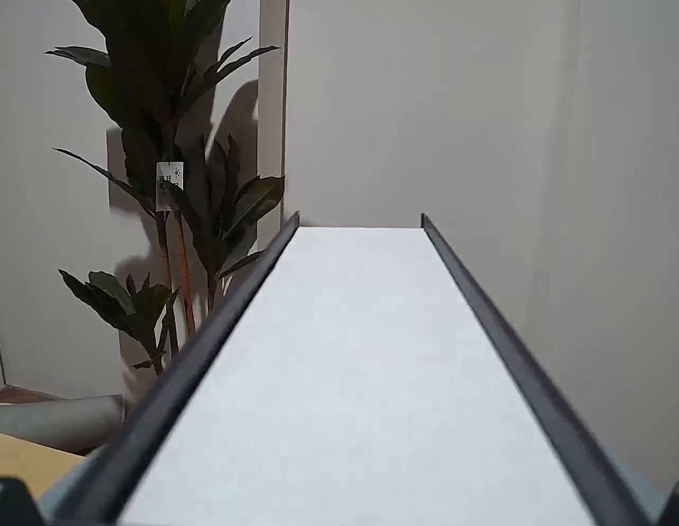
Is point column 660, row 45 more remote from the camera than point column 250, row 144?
Nope.
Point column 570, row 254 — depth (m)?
1.26 m.
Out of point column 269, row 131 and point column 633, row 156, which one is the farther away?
Point column 269, row 131.
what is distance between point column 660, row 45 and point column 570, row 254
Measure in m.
0.55 m.
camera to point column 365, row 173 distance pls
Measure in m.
1.54 m.
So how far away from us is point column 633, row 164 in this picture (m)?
1.17 m.
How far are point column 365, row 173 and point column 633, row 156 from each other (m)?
0.73 m.
